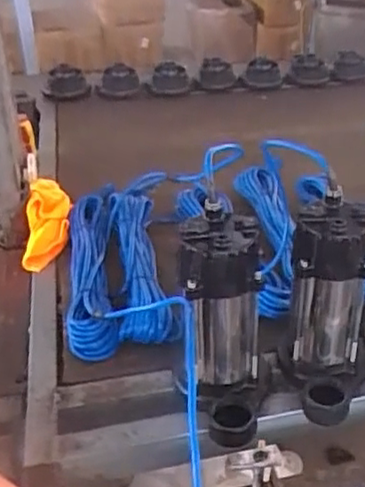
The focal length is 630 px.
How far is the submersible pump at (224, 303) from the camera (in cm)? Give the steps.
Edges: (219, 195), (219, 446)
True span ≈ 28.9 cm
Apparent span = 446 - 195 = 251 px
Distance = focal length * true span / apparent span = 630 * 28.9 / 251 = 72.5 cm
